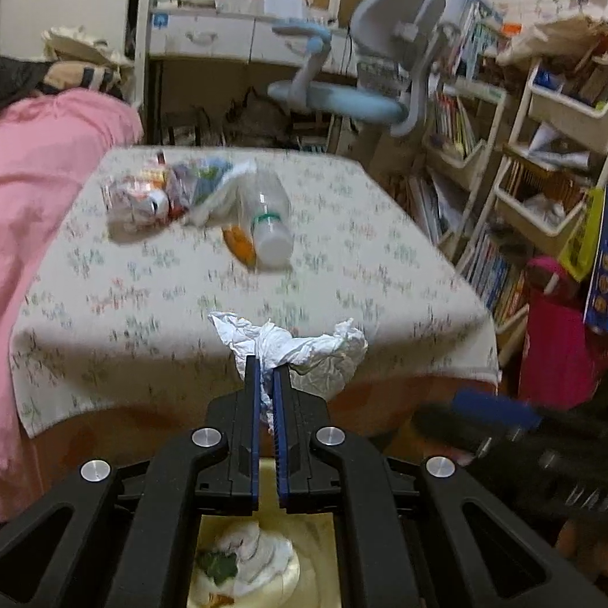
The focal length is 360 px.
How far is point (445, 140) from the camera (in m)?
0.996
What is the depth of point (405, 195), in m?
1.202
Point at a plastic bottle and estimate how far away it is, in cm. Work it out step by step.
Pixel: (264, 202)
Edge pixels: (239, 222), (288, 217)
Apparent size = √((288 - 239)² + (222 - 217)²) = 49 px
True size ≈ 5.8 cm
Depth = focal length · true size / apparent size = 360 · 5.8 / 49 = 42.6 cm
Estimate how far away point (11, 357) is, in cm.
24.1
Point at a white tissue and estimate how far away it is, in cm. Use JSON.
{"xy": [325, 361], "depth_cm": 12.6}
